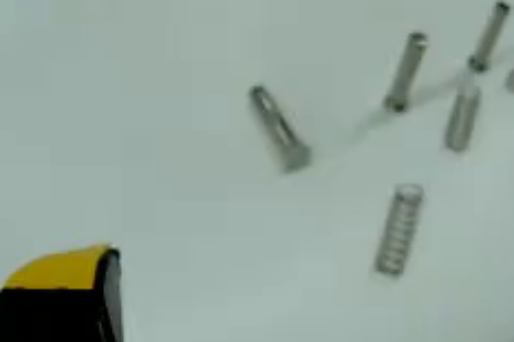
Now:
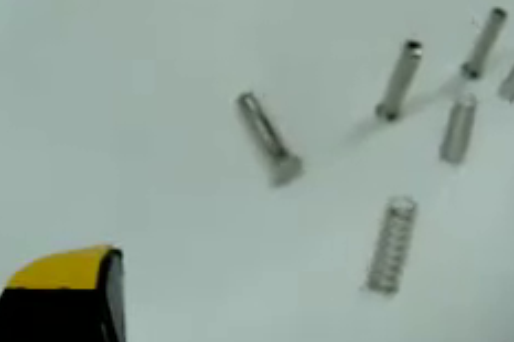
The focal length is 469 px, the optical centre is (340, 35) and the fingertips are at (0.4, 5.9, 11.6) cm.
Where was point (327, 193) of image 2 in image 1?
[336, 182]
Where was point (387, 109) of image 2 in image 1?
[394, 100]
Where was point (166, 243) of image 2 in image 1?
[173, 238]
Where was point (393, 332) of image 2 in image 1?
[400, 316]
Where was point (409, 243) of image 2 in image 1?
[415, 228]
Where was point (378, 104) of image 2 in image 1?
[386, 96]
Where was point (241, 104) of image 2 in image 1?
[253, 97]
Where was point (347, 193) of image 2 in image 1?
[355, 182]
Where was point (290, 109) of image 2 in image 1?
[301, 101]
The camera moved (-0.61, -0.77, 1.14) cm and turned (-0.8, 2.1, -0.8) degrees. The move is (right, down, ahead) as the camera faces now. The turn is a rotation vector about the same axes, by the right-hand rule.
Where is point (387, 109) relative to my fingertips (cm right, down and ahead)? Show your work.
In image 1: (394, 100)
Lens distortion: small
With the camera's turn undone = (394, 100) rotated by (0.8, -2.1, 0.8) degrees = (376, 94)
Parallax in y = 94 - 109 = -15 px
Pixels from centre = 94 - 35 = 59 px
Depth = (focal length × move down - pixels from centre × move ahead) / parallax = (469 × (-0.77) - 59 × 1.14) / (-15) = (-361.13 - 67.26) / (-15) = -428.39 / (-15) = 28.6 cm
Right of the camera = (x - centre x) × depth / focal length = (387 - 340) × 28.6 / 469 = 2.9 cm
Down from the camera = (y - centre y) × depth / focal length = (109 - 35) × 28.6 / 469 = 4.5 cm
Offset = (right, down, depth) - fingertips = (2.9, 4.5, 28.6) - (0.4, 5.9, 11.6) = (2.5, -1.4, 17.0) cm
Between the fingers? no
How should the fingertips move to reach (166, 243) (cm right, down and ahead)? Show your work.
In image 1: (173, 238)
Lens distortion: too large to triangulate
Estimated depth ≈ 20.2 cm
Right of the camera ≈ -8.5 cm
Down from the camera ≈ 10.2 cm
Offset = (right, down, depth) - fingertips = (-8.5, 10.2, 20.2) - (0.4, 5.9, 11.6) = (-8.9, 4.3, 8.6) cm
Between the fingers? no
